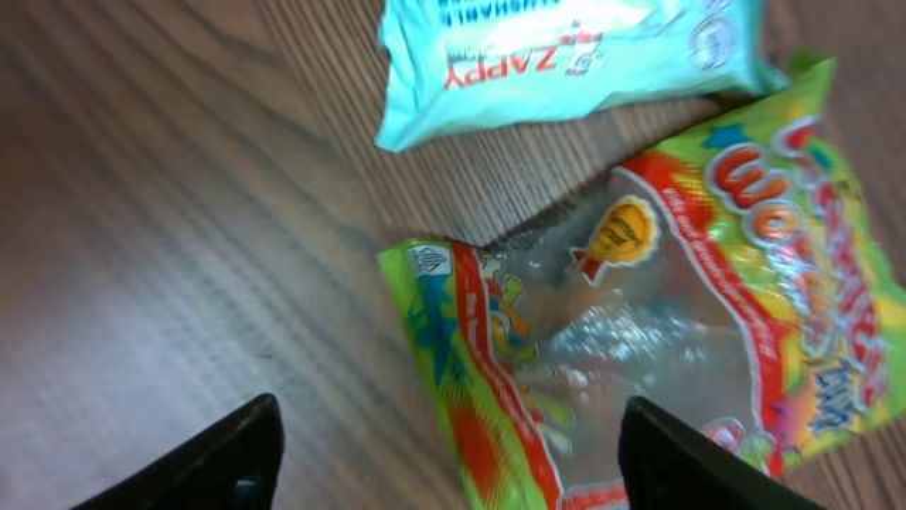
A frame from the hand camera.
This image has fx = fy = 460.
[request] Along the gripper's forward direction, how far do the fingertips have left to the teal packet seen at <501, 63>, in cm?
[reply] About 7 cm.
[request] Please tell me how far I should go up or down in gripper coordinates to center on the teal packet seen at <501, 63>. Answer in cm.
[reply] Shift 7 cm up.
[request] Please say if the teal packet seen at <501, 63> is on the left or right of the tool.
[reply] From what I can see, right.
